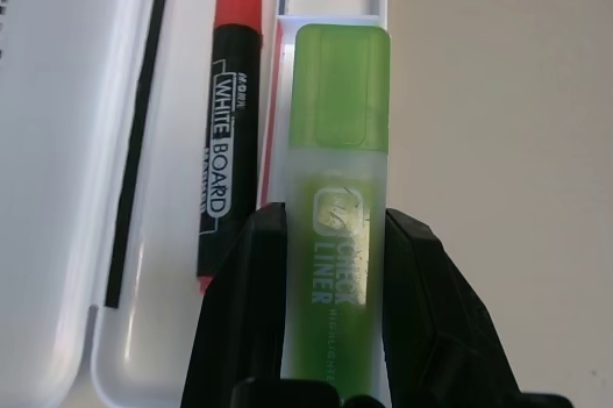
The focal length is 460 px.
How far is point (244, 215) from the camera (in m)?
0.146
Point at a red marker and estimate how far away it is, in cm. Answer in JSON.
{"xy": [230, 152], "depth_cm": 14.9}
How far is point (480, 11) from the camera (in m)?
0.165
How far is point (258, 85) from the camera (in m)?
0.160
